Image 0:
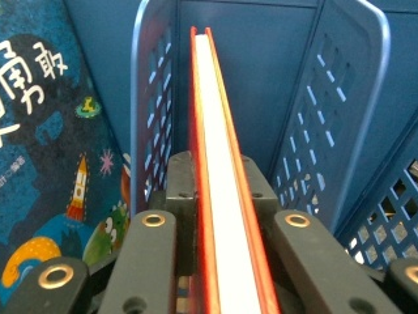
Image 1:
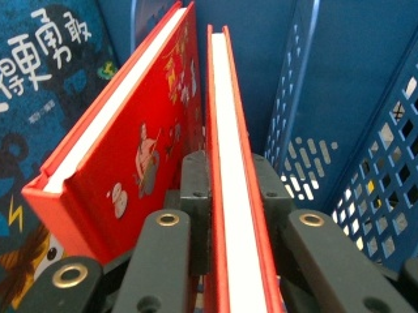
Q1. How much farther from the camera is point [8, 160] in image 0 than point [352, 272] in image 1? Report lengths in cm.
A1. 7.0 centimeters

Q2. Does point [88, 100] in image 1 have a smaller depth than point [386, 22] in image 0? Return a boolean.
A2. false

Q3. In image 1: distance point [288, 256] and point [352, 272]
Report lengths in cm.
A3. 2.0 centimeters

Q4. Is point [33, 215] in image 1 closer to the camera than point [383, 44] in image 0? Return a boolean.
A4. false

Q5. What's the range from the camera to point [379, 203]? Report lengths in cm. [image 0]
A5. 23.1 centimeters

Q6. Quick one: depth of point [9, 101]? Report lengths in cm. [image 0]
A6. 12.4 centimeters

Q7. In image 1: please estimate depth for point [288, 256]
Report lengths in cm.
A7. 7.2 centimeters

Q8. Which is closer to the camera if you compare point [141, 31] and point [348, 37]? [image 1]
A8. point [141, 31]

